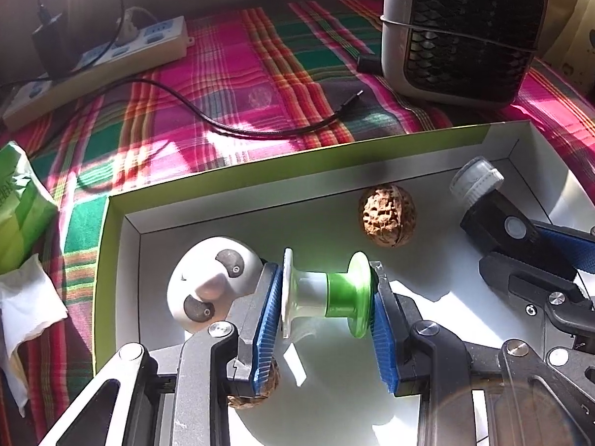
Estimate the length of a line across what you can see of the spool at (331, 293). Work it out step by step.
Actual size ≈ 3.0 cm
Edges: (281, 293), (372, 293)
Size in pixels = 372 − 281 = 91 px
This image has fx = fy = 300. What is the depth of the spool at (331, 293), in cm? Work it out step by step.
Distance from the camera = focal length × actual size ÷ size in pixels = 300 × 3.0 ÷ 91 = 9.9 cm
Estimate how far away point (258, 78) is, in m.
0.232
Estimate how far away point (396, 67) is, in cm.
19.0
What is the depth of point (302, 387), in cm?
10.3
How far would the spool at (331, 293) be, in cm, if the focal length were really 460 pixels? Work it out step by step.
Distance from the camera = focal length × actual size ÷ size in pixels = 460 × 3.0 ÷ 91 = 15.2 cm
